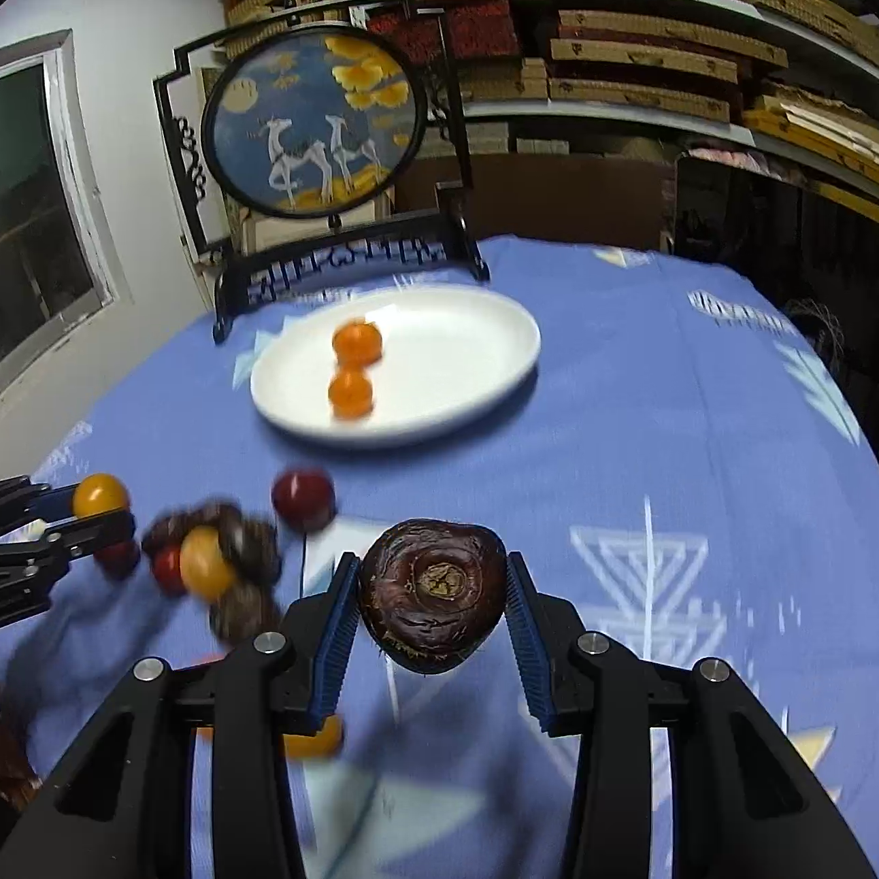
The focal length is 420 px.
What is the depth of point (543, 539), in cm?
23.4
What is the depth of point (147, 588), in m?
0.23
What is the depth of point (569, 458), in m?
0.28
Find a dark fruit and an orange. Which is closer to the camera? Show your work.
Dark fruit: pixel (432, 579), depth ≈ 10.4 cm
Orange: pixel (356, 343), depth ≈ 36.1 cm
Depths: 10.4 < 36.1
Closer to the camera: dark fruit
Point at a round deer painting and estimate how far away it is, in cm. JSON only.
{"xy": [315, 118], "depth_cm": 40.4}
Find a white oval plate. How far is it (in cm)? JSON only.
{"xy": [458, 349], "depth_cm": 39.0}
